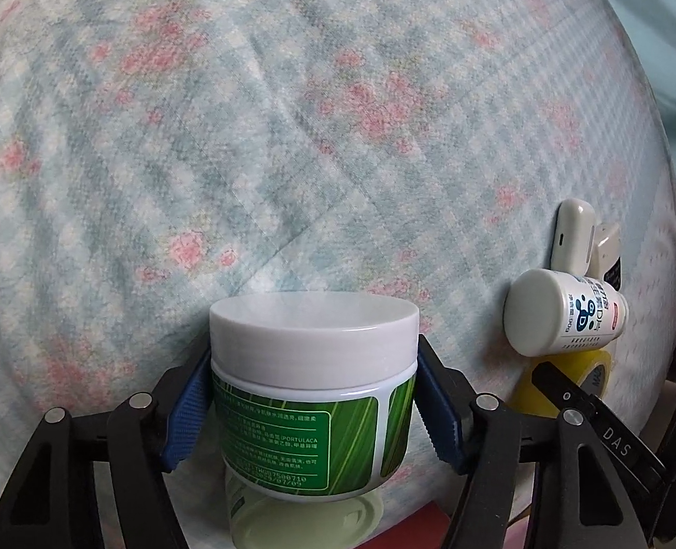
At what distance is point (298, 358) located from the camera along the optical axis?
71 mm

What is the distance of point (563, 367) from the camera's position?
18.0cm

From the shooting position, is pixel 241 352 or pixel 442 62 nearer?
pixel 241 352

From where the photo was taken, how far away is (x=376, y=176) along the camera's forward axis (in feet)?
0.390

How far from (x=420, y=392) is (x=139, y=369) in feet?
0.332

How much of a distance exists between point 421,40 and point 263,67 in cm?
7.7

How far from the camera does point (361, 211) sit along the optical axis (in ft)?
0.391

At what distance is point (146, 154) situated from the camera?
0.301 ft

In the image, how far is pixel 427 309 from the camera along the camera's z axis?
5.64 inches

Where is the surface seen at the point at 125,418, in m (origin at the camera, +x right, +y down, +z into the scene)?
(-0.052, 0.037, 0.061)

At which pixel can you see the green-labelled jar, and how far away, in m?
(315, 380), 0.071 m

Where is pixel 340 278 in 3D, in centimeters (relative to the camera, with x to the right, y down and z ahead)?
(0.1, 0.1, 12.1)

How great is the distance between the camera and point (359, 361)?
73 mm

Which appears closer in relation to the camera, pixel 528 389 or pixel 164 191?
pixel 164 191

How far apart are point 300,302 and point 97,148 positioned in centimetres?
9.3

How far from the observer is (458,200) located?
0.134 meters

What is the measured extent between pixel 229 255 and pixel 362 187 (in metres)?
0.055

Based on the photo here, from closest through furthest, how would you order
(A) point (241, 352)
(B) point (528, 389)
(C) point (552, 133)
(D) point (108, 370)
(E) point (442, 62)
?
(A) point (241, 352) → (D) point (108, 370) → (E) point (442, 62) → (C) point (552, 133) → (B) point (528, 389)
